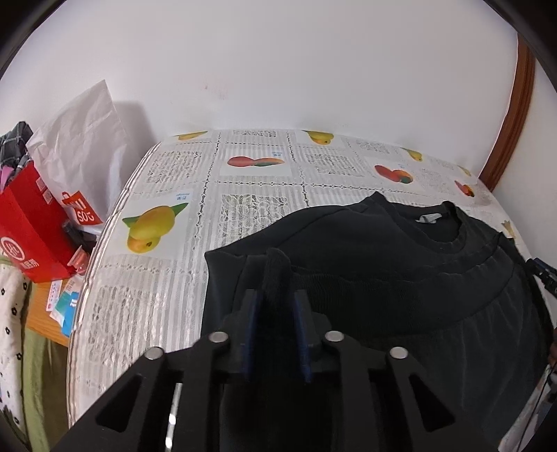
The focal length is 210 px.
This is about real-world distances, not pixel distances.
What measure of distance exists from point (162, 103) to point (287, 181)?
295 millimetres

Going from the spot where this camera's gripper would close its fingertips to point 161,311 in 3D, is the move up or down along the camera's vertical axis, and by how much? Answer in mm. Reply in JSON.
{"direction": "down", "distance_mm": 25}

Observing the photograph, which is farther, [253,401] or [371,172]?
[371,172]

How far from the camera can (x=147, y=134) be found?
13.52 inches

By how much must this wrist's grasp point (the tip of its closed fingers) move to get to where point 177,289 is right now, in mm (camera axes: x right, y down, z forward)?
(-85, 8, 40)

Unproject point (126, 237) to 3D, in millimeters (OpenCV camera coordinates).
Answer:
(-162, -4, 194)

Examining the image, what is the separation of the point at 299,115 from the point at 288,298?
0.36m

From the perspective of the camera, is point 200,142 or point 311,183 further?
point 200,142

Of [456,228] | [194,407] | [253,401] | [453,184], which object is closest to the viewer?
[194,407]

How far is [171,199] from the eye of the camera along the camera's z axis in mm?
235

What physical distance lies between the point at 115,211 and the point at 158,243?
0.11 m

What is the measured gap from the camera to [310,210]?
220 millimetres

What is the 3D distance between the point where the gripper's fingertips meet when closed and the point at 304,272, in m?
0.04

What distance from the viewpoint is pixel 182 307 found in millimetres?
161

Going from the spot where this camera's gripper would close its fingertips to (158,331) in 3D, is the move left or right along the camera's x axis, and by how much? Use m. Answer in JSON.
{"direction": "left", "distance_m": 0.095}

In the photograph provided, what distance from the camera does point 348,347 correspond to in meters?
0.07

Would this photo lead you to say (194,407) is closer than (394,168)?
Yes

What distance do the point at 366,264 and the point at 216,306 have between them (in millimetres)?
132

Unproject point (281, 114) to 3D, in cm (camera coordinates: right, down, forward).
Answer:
(1.4, -24.2, 35.7)

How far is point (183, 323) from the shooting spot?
154mm

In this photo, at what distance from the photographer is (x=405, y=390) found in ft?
0.15

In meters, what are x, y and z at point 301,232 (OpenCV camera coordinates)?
(0.026, -0.008, 0.201)

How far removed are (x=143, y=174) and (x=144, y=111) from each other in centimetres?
16.6

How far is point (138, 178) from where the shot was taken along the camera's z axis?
26.3 centimetres

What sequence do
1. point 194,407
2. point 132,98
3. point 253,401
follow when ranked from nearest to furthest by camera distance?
point 194,407 < point 253,401 < point 132,98

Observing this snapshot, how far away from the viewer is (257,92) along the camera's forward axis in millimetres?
320

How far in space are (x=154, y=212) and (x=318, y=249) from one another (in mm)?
185
